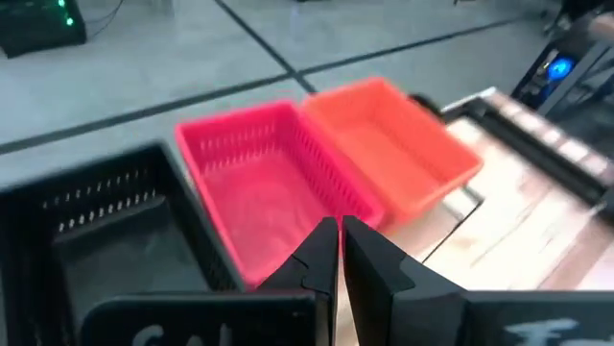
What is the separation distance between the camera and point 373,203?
242 millimetres

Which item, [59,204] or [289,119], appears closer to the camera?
[59,204]

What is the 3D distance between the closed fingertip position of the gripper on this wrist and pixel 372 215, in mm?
134

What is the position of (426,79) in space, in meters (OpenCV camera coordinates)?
(0.925, -0.770, 2.462)

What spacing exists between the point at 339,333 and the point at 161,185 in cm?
27.1

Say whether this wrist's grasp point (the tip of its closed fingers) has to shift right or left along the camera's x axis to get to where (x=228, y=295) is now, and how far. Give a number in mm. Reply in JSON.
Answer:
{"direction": "left", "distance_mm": 19}

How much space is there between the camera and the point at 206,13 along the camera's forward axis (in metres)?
2.685

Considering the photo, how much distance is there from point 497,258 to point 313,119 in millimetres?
390

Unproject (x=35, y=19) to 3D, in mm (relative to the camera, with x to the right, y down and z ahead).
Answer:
(-1713, -977, 1926)

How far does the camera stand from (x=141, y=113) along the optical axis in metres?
1.792

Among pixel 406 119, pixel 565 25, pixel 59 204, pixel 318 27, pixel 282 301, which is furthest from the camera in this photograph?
pixel 565 25

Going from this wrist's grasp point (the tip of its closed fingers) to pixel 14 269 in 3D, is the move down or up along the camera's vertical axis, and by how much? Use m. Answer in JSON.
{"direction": "down", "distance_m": 0.041}

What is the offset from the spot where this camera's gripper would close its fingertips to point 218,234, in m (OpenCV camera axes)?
(-0.072, 0.020, 0.099)

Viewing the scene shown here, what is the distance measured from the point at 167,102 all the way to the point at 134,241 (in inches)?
72.65

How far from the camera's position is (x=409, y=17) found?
3.230 m

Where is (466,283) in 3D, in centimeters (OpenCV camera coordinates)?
(22.7, 15.5, 44.7)

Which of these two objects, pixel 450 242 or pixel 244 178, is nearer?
pixel 244 178

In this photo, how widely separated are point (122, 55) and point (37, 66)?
0.479m

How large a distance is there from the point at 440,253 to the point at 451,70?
257.8cm

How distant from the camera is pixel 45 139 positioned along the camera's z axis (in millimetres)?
1572

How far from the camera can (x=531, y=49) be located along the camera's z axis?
3.165 m

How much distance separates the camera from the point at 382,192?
25.1 centimetres

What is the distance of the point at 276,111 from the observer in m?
0.306

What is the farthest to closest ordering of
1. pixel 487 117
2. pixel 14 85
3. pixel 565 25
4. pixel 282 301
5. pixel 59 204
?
1. pixel 565 25
2. pixel 14 85
3. pixel 487 117
4. pixel 59 204
5. pixel 282 301

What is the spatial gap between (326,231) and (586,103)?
3136 millimetres

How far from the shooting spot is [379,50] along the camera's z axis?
2.663m

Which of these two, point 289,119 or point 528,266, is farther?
point 528,266
